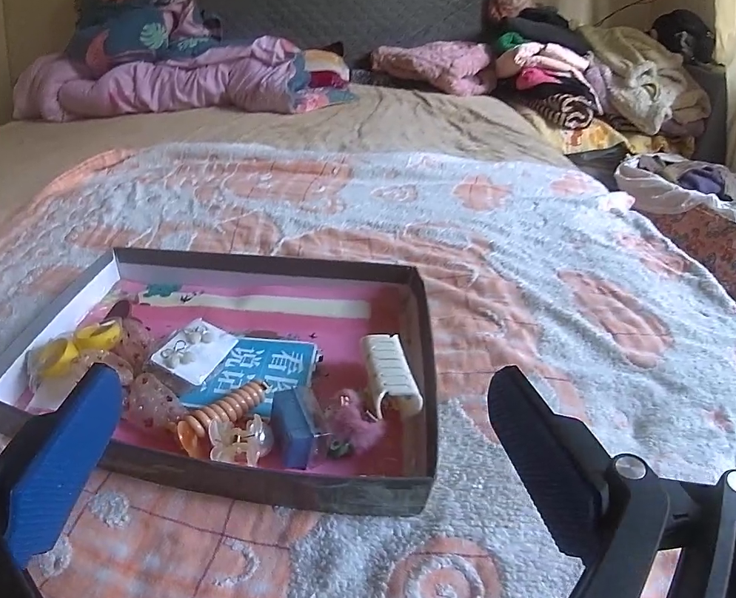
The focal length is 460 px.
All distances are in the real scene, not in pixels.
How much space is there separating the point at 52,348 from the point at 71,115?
1420mm

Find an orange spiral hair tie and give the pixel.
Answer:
(226,407)

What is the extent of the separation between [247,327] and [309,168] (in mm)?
419

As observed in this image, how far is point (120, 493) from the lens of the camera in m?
0.227

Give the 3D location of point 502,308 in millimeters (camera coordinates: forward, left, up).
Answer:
(411, -125, -11)

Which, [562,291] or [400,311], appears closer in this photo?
[400,311]

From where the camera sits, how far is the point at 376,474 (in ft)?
0.855

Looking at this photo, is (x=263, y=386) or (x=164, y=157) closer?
(x=263, y=386)

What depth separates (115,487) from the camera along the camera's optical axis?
23.0cm

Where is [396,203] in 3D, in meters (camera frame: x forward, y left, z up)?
(0.644, -0.042, 0.137)

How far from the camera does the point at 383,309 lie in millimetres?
411

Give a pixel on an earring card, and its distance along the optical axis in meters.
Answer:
[193, 346], 0.308 meters

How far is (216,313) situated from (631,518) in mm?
376

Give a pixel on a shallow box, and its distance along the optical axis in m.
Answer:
(423, 343), 0.333 m

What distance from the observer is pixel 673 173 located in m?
1.189

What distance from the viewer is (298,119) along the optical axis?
1132mm

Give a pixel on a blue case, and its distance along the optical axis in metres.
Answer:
(294, 428), 0.249 metres

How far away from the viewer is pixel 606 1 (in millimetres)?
1820

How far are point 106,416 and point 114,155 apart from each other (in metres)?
0.825

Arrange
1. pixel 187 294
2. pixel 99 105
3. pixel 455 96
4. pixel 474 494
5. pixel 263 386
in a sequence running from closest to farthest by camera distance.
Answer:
pixel 474 494 < pixel 263 386 < pixel 187 294 < pixel 99 105 < pixel 455 96

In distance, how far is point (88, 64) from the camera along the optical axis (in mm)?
1190

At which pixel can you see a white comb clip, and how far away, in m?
[388, 363], 0.293 m

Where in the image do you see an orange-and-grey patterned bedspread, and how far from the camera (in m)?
(494,232), 0.573 m
